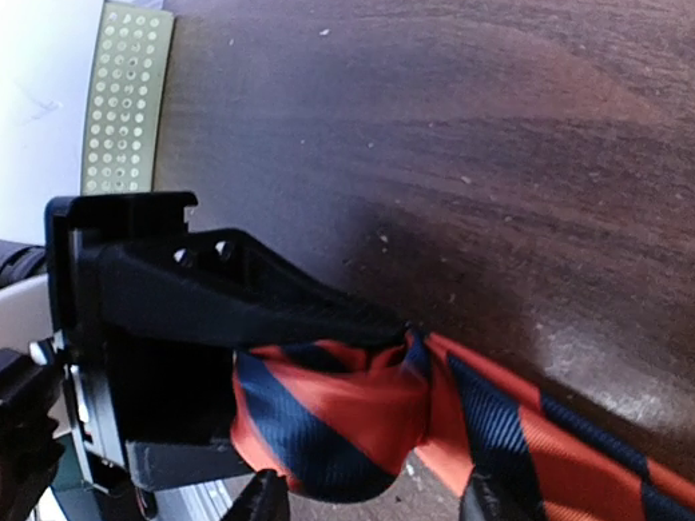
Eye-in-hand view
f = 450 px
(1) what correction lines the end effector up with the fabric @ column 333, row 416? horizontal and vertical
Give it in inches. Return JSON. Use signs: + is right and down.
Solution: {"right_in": -0.3, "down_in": -0.6}
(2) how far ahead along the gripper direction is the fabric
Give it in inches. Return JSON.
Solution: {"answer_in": 0.3}
